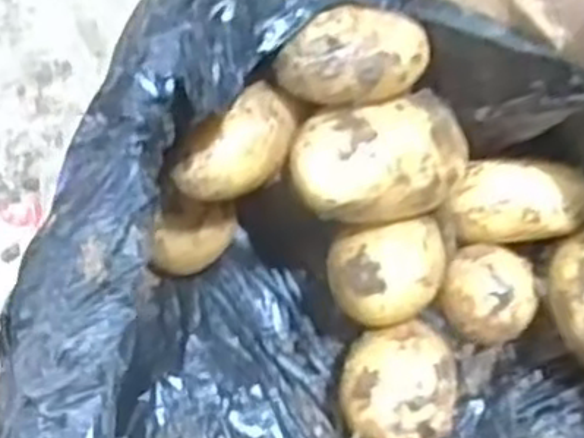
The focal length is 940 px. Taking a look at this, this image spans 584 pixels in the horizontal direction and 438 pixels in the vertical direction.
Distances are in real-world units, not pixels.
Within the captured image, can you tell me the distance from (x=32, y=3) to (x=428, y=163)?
36.4 centimetres

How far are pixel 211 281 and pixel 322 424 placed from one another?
4.49 inches

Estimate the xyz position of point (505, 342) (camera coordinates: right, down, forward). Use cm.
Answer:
(13.2, 7.7, 63.3)

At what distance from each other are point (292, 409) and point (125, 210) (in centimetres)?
26.2

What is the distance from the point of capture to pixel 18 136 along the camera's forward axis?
69.0 cm

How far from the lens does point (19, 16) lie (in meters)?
0.73

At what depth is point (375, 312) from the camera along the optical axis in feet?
1.89

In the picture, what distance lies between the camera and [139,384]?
58.8cm

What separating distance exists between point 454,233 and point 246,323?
0.476ft

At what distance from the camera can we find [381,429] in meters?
0.57

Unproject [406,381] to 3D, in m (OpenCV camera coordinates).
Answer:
(0.063, 0.093, 0.571)

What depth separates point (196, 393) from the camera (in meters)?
0.61

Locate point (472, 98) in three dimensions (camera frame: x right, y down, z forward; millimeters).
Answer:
(105, -73, 585)

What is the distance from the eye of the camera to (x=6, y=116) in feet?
2.28

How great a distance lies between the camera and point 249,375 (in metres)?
0.62

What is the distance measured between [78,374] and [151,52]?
0.517 feet

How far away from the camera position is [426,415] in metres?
0.56
